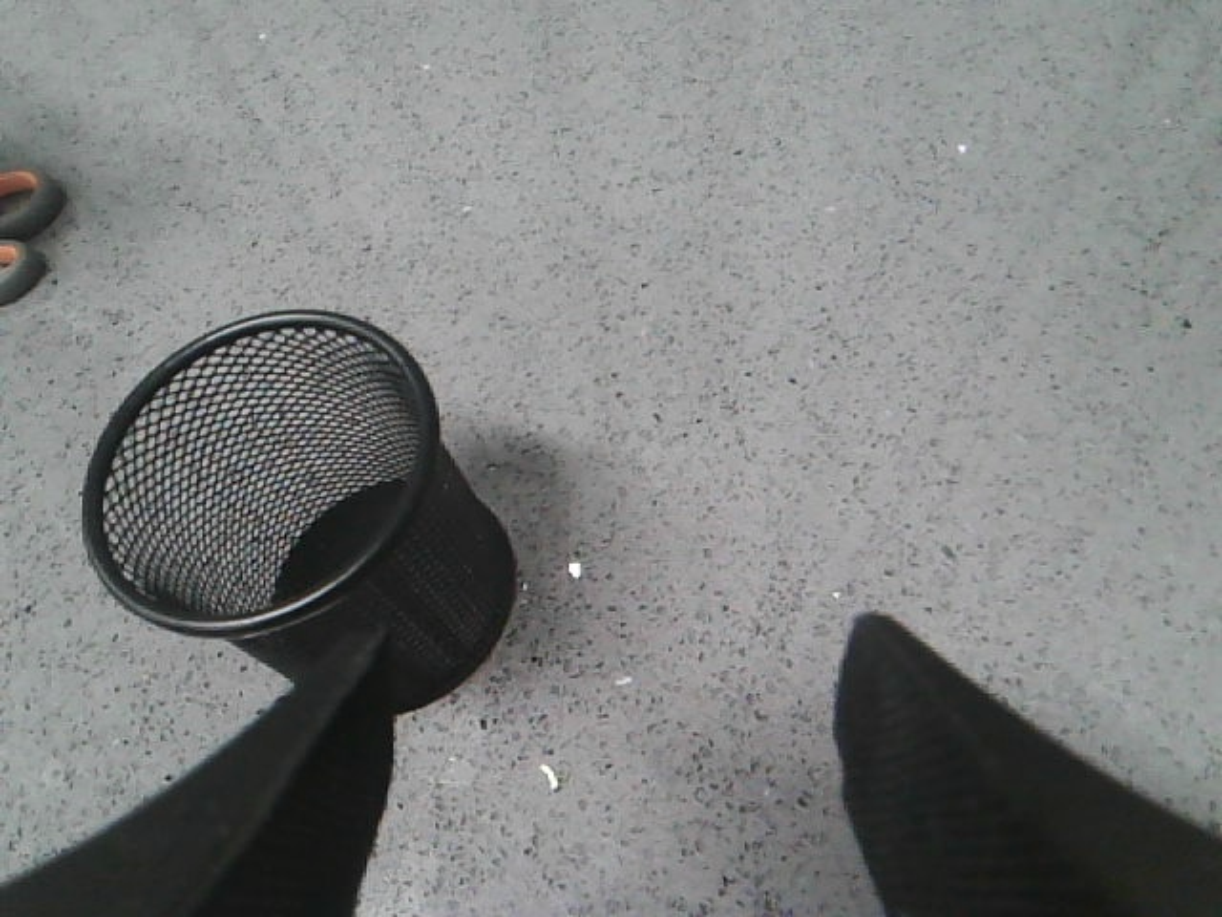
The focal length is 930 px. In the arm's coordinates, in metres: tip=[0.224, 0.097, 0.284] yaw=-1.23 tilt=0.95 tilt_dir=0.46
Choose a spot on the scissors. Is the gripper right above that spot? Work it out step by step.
Scissors: at (23, 266)
Spot straight below the gripper: (727, 889)
Error right in the image ~ -0.277 m
Error up in the image ~ 0.251 m
Image right, in the arm's axes = (cos(yaw), sin(yaw)) = (cos(-1.23), sin(-1.23)) = (0.334, -0.942)
Image up, in the arm's axes = (-sin(yaw), cos(yaw)) = (0.942, 0.334)
Move = error right * image right + error up * image up = -0.277 * (0.334, -0.942) + 0.251 * (0.942, 0.334) = (0.144, 0.345) m
Goal = tip + move = (0.224, 0.097) + (0.144, 0.345) = (0.368, 0.442) m
Length of the move = sqrt(0.144**2 + 0.345**2) = 0.374 m
Lined up (within 0.02 m)? 0.374 >= 0.02, so no
